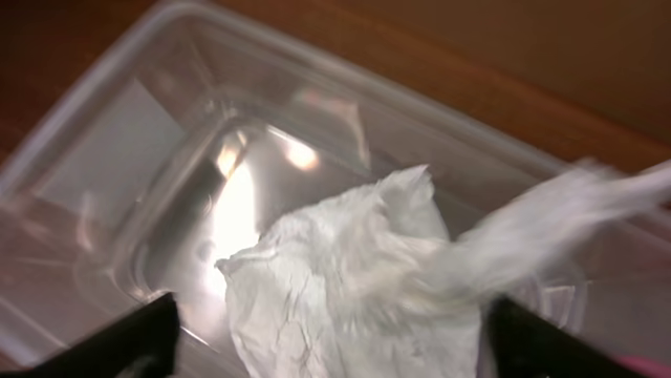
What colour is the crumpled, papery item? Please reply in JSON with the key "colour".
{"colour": "white"}

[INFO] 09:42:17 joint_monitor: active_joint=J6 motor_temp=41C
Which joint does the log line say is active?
The active joint is J6.

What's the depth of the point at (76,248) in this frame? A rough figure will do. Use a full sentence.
The point at (76,248) lies at roughly 242mm from the camera.

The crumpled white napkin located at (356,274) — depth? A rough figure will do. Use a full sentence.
Along the camera's viewing axis, the crumpled white napkin located at (356,274) is 219mm out.

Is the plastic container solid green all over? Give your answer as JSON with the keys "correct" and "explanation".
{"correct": false, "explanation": "The plastic container is clear and see-through, not solid green."}

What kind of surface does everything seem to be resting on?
A brown, wood-like surface

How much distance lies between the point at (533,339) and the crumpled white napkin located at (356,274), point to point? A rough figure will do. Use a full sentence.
The straight-line distance between the point at (533,339) and the crumpled white napkin located at (356,274) is 152mm.

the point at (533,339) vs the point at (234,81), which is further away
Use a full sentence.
Of the point at (533,339) and the point at (234,81), the one sitting further away is the point at (234,81).

